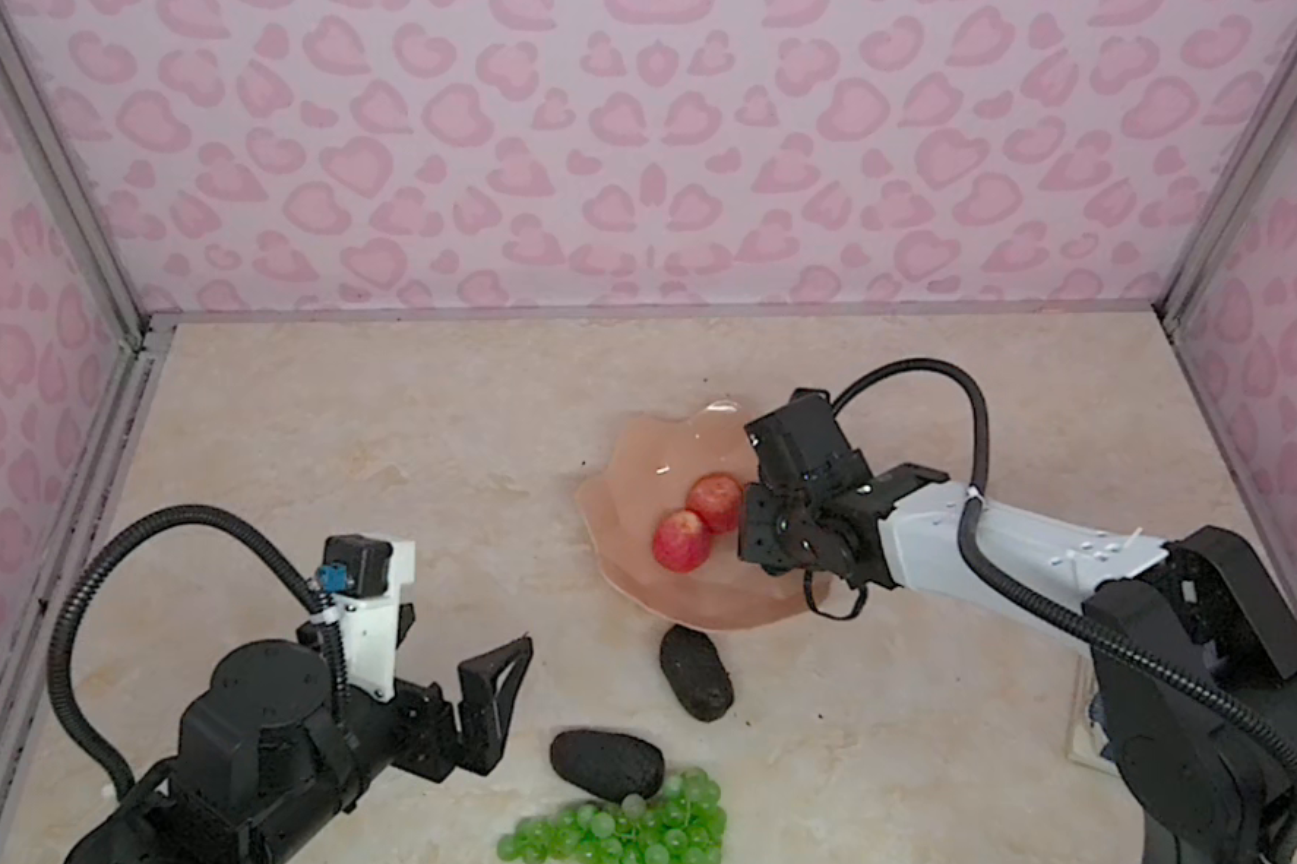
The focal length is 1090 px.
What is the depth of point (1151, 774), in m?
0.536
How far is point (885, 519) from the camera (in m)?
0.692
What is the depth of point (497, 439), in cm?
112.9
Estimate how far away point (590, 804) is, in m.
0.858
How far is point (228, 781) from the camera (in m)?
0.506
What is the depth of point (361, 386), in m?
1.197
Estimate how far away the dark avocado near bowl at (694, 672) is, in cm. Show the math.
Opposite edges: (673, 622), (716, 723)
Real size ~ 8.9 cm
Size in pixels = sqrt((716 - 673)**2 + (723 - 622)**2) = 110 px
Distance from the camera = focal length * real size / size in pixels = 1090 * 8.9 / 110 = 88.2 cm
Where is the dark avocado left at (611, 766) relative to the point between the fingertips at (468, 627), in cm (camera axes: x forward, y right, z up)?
13.1, 9.7, -13.5
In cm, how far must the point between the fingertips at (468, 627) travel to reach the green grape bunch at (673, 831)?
23.6
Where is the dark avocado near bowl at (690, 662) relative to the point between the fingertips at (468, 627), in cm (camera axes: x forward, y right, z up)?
18.9, 16.3, -6.7
